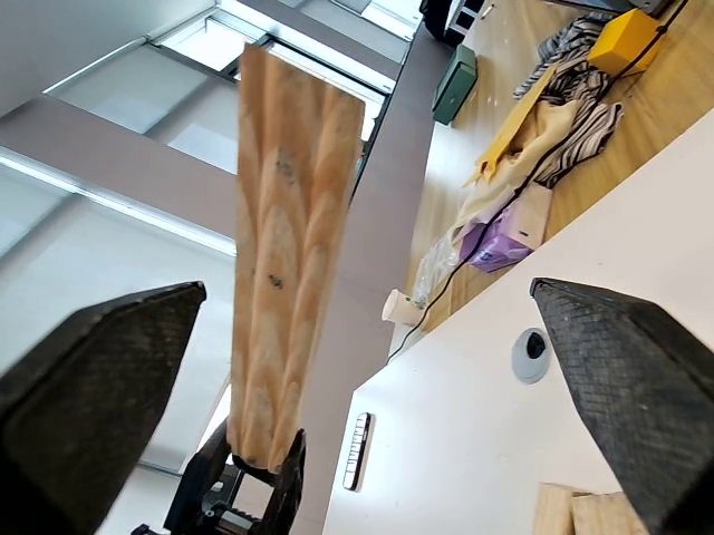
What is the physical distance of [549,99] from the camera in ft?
1.494

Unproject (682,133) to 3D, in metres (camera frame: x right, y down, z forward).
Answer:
(0.261, -0.120, 0.273)

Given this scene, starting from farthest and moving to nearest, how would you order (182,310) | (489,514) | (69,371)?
(489,514) > (182,310) > (69,371)

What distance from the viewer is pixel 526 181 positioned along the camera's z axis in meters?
0.446

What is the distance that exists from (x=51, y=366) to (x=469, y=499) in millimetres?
396

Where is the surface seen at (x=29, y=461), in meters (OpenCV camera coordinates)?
(-0.047, 0.026, 0.047)

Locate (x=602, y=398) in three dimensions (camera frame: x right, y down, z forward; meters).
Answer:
(0.050, 0.025, 0.071)

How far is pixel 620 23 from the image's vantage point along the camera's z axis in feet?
1.253

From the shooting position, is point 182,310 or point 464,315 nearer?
point 182,310

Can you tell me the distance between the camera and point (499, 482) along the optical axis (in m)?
0.318

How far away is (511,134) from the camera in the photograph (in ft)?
1.517

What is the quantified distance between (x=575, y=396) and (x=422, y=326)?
0.651m

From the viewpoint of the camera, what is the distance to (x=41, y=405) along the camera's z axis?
49 millimetres

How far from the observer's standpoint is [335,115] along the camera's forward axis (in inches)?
3.44

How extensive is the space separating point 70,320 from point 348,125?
0.074 m

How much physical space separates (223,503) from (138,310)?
6.83 inches

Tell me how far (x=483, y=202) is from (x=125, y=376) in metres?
0.483

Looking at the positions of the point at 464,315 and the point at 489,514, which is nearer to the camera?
the point at 489,514

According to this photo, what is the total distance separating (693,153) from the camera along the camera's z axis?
257 millimetres

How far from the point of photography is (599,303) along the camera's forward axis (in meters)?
0.070

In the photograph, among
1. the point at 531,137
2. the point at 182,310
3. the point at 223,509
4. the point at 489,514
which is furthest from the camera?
the point at 531,137

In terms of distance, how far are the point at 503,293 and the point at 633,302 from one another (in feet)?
1.272

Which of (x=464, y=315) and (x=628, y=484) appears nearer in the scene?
(x=628, y=484)
